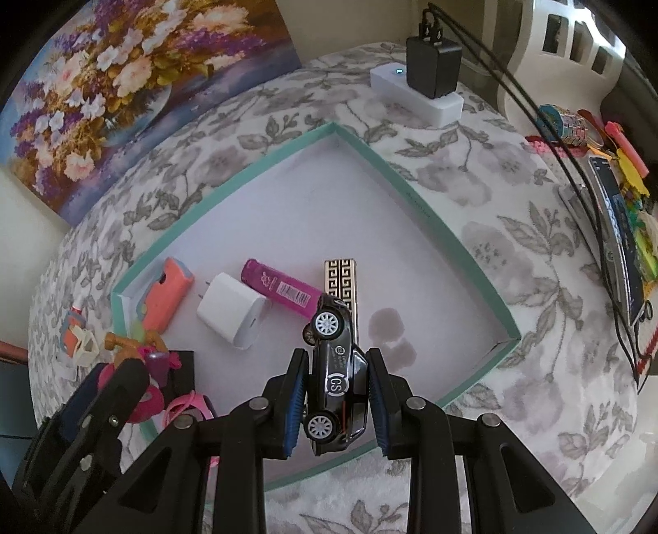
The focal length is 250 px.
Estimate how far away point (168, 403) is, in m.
0.153
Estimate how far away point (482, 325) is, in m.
0.153
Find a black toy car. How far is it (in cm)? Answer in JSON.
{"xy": [337, 401], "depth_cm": 9.4}
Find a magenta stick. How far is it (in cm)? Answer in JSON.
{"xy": [270, 282], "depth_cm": 17.1}
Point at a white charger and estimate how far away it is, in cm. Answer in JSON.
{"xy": [231, 308], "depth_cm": 16.1}
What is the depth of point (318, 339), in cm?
10.2
